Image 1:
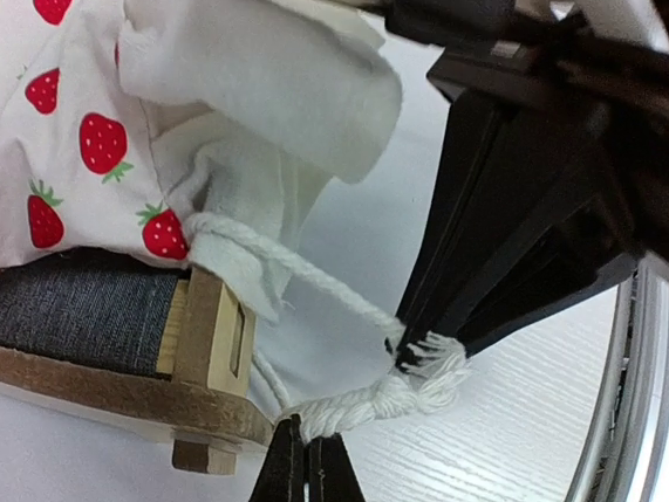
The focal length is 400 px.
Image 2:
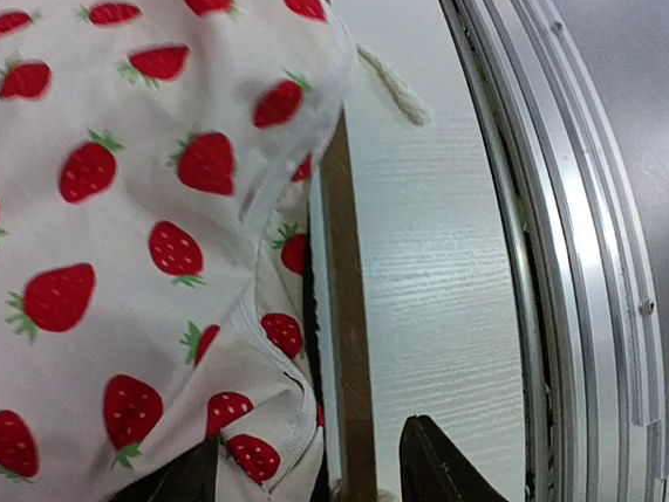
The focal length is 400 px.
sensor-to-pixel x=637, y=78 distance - 11 in
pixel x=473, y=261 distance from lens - 10 in
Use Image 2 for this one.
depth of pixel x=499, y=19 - 11 in
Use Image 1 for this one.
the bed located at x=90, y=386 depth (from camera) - 4 in
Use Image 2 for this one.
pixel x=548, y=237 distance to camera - 9 in
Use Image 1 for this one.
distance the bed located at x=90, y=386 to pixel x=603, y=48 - 6 in
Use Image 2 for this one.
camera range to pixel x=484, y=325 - 9 in
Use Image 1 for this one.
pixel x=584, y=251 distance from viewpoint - 4 in
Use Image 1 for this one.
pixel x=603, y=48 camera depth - 3 in
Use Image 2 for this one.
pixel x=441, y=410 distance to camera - 9 in
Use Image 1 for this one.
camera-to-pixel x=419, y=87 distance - 12 in
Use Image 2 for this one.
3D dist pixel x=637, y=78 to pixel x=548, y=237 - 8 in
